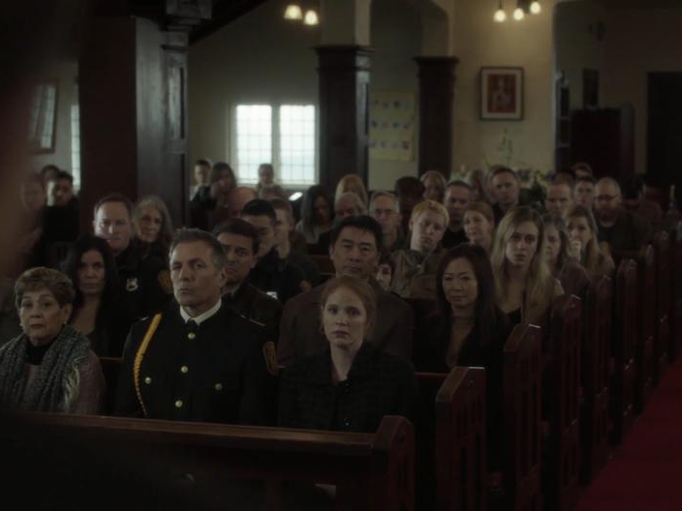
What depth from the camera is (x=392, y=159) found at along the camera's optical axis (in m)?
18.1

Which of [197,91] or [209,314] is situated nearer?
[209,314]

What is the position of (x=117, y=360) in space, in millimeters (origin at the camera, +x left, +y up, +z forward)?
(745, -350, 4356)

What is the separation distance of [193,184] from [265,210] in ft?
39.0

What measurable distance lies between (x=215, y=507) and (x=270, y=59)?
1874 centimetres

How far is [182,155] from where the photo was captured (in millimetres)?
8807

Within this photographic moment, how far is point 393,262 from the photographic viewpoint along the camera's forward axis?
663 centimetres

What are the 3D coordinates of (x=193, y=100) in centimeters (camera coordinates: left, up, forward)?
(215, 226, 1899)

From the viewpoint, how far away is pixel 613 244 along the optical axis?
8932mm

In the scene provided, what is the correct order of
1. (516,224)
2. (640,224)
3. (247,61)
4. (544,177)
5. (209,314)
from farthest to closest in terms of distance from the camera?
(247,61)
(544,177)
(640,224)
(516,224)
(209,314)

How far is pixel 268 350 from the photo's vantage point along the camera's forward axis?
392 centimetres

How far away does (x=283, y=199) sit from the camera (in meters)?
7.33

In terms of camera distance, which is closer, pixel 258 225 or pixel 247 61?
pixel 258 225

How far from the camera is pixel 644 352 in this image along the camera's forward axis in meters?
7.58

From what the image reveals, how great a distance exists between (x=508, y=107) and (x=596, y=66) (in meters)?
4.54

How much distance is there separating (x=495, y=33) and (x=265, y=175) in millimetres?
4318

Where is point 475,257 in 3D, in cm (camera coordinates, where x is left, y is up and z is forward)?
(-51, -1, 500)

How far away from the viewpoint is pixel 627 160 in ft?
62.2

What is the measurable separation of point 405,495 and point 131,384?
1.21 metres

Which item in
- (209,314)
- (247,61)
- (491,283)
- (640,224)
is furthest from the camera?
(247,61)

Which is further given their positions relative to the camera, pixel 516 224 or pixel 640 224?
pixel 640 224

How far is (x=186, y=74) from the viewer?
28.6ft

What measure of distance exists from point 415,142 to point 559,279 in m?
11.6
